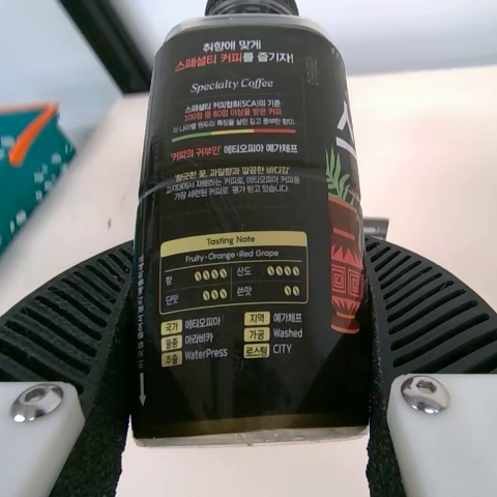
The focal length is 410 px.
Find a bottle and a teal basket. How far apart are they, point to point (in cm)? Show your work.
Bottle: at (251, 342), depth ≈ 8.2 cm
Teal basket: at (13, 152), depth ≈ 45.7 cm
Difference in the image plane ≈ 32.9 cm
Depth difference = 45.7 − 8.2 = 37.5 cm
Distance = √(difference in the image plane² + depth difference²) = √(32.9² + 37.5²) = 49.9 cm
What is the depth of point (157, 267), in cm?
9.0
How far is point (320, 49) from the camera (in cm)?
10.4
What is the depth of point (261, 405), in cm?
8.0
